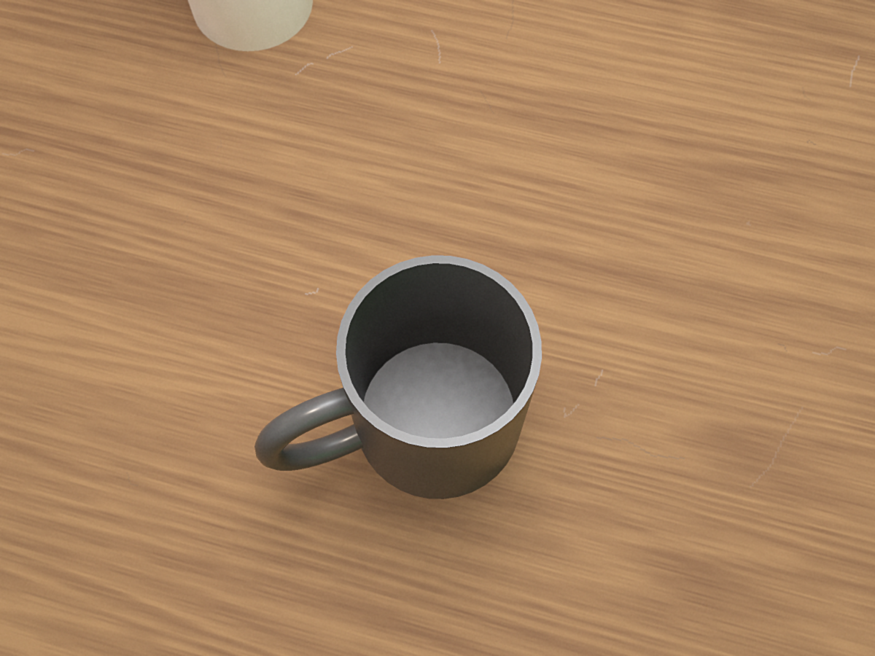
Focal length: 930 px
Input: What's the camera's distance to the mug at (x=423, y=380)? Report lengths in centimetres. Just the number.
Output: 38.6
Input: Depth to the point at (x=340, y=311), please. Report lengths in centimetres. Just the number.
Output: 40.2
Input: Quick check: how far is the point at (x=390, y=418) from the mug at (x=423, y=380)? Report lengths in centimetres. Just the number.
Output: 2.1
